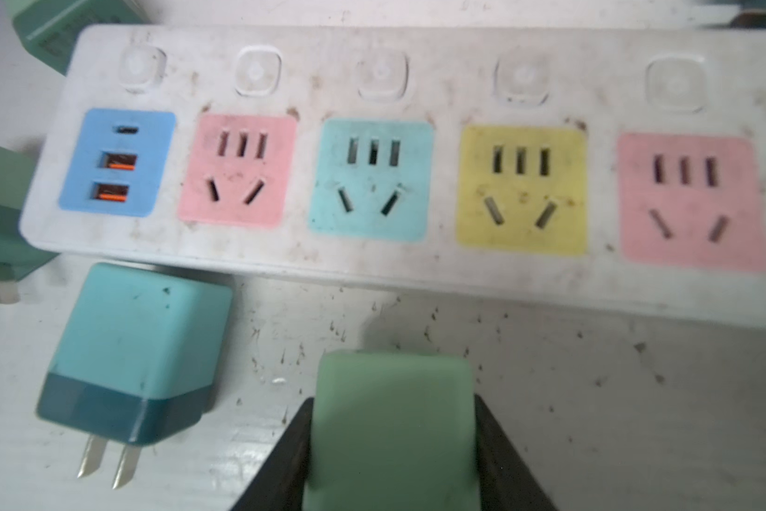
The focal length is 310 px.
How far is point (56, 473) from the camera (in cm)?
11.4
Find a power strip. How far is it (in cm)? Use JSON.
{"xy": [430, 272], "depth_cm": 8.5}
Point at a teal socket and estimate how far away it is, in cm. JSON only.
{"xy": [371, 179], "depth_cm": 9.1}
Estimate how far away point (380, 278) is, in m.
0.086
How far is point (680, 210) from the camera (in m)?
0.081
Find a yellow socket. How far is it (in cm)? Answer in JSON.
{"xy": [523, 191], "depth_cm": 8.6}
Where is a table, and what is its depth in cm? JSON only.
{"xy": [625, 417], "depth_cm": 9.9}
